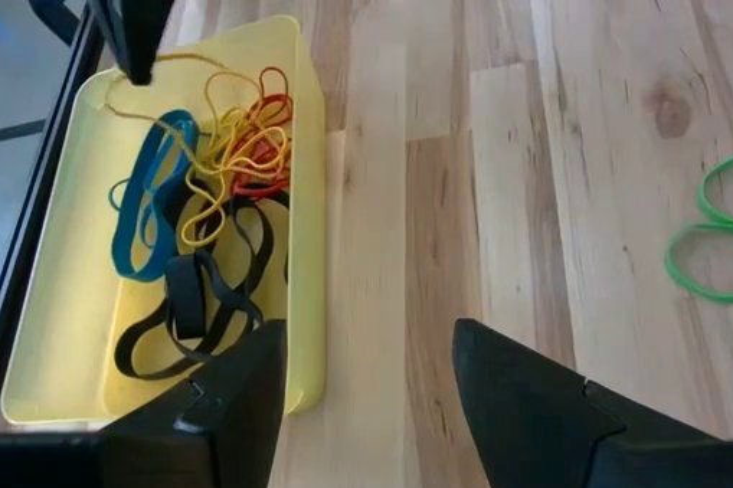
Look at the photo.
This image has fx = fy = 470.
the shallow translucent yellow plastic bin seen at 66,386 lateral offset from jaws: Left: 191 mm.
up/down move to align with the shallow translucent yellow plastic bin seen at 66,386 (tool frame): Down: 127 mm.
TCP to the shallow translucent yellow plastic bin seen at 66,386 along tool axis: 164 mm.
